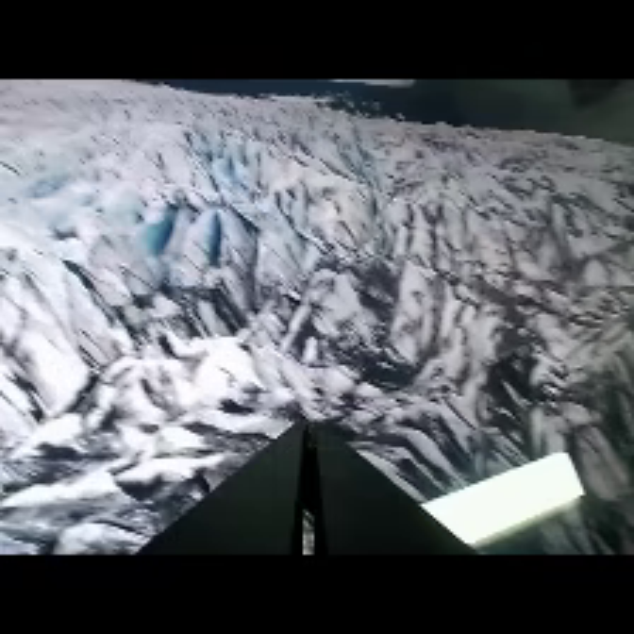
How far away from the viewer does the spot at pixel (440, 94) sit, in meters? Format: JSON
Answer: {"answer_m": 0.794}
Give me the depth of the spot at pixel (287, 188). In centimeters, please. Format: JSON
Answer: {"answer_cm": 65.7}
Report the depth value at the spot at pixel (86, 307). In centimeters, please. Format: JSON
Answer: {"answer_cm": 53.2}
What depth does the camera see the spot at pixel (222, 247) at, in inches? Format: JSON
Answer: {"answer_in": 23.8}
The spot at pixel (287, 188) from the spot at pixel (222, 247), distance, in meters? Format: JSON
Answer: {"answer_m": 0.100}
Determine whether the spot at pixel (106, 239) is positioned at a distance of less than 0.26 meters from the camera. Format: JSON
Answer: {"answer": false}
